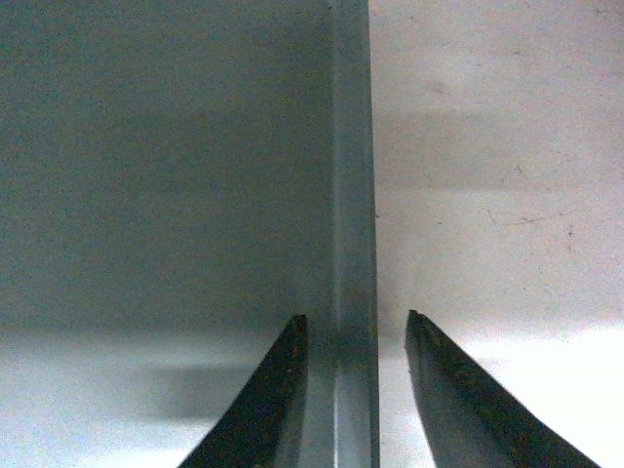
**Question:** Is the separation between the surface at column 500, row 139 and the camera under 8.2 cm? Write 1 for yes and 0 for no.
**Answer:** 0

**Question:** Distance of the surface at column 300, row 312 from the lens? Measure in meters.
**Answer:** 0.110 m

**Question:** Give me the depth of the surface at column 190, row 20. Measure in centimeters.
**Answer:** 12.4 cm

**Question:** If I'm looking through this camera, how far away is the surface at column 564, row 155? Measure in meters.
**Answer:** 0.117 m

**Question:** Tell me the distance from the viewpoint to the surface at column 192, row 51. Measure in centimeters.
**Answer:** 12.2 cm

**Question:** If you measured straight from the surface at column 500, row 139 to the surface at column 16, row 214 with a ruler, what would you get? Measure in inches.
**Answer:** 5.7 in

